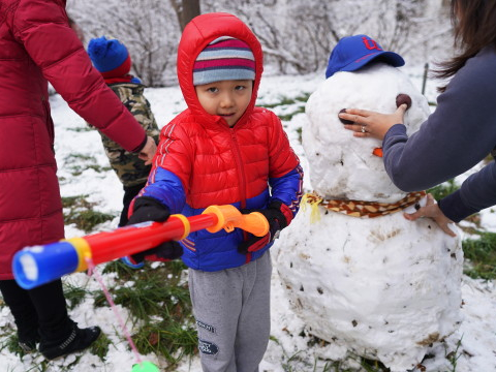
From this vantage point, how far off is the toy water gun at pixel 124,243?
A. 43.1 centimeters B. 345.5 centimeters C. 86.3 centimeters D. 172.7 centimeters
C
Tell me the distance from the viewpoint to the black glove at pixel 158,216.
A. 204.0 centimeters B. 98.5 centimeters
B
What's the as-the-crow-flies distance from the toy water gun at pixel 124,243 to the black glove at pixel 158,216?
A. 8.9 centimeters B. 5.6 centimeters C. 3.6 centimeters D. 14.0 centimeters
D
